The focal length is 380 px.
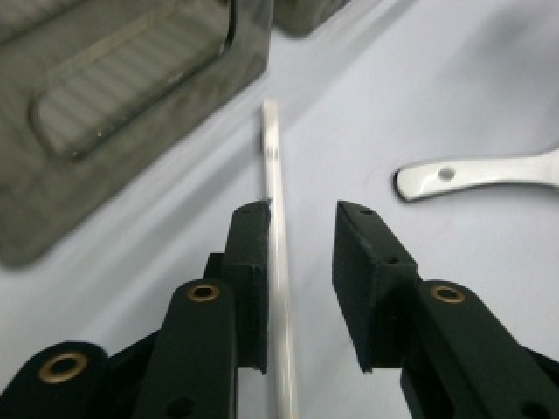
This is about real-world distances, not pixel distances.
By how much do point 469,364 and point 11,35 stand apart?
11.0 cm

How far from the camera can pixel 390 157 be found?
17.8 cm

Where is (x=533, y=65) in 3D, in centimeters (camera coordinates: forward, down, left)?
(22.2, -8.3, -14.7)

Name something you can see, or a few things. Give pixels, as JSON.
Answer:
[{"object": "white chopstick", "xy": [276, 219]}]

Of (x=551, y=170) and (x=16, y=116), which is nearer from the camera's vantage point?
(x=16, y=116)

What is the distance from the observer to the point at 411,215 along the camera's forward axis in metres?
0.16

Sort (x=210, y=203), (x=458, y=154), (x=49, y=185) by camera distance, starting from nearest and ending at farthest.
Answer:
(x=49, y=185)
(x=210, y=203)
(x=458, y=154)

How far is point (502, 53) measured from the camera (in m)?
0.23

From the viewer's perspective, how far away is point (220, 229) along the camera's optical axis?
0.493ft

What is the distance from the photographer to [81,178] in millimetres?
128

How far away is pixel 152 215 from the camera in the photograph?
150mm

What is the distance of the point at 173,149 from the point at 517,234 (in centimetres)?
15.3

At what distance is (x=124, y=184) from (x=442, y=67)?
0.18m

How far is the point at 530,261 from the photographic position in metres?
0.16

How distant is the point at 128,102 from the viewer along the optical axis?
0.12 meters

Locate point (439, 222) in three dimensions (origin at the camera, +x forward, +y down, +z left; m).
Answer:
(0.163, 0.006, -0.068)

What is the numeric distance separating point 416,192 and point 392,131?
1.54 inches

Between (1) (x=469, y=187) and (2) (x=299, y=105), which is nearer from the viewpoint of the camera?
(1) (x=469, y=187)
